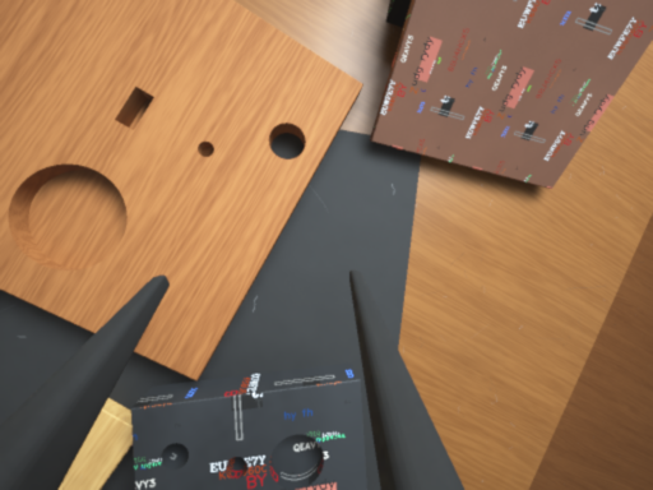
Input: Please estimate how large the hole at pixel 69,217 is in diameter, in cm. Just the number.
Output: 5.5
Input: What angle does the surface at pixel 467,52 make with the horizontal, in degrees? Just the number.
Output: 31
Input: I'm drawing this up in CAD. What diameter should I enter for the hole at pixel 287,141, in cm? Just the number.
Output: 2.1
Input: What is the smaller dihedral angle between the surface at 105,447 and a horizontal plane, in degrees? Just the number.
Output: 0
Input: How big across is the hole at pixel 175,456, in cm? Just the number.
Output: 1.3
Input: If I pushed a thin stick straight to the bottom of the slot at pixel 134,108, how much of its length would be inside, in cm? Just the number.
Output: 1.2
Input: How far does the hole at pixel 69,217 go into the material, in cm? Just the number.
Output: 1.0
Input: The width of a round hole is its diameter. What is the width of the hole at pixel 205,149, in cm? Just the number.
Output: 0.9
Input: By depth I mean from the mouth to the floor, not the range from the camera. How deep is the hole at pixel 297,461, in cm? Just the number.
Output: 0.9
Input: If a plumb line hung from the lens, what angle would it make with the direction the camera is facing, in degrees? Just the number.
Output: 7
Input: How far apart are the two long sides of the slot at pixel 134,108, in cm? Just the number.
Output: 1.1
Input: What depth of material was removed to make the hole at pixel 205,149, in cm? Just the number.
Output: 0.8
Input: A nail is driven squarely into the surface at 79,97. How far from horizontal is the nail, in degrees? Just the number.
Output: 90
